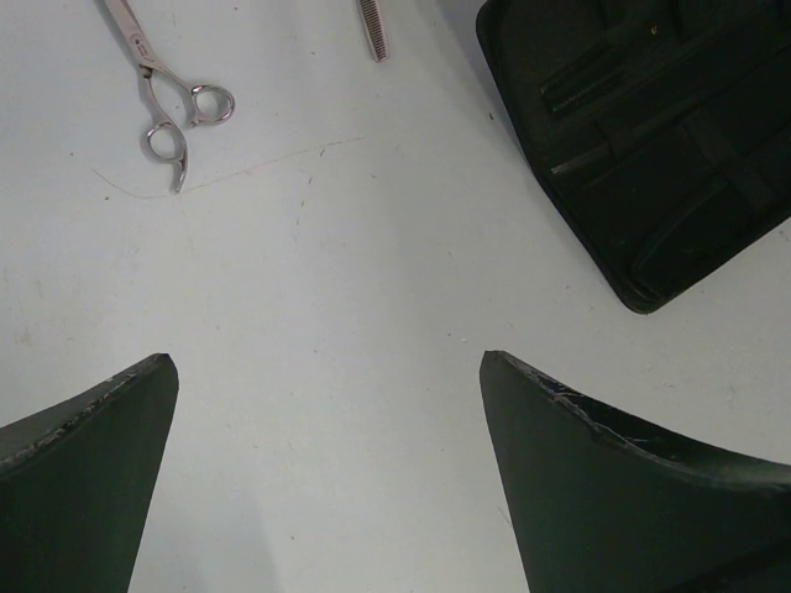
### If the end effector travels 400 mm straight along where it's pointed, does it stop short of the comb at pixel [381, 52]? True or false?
false

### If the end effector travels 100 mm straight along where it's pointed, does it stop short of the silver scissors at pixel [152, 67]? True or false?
true

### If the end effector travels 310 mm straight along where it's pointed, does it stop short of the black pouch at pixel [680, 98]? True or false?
false

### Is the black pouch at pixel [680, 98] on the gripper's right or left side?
right

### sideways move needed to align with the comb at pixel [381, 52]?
right by 0.033 m

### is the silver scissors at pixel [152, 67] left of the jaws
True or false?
true

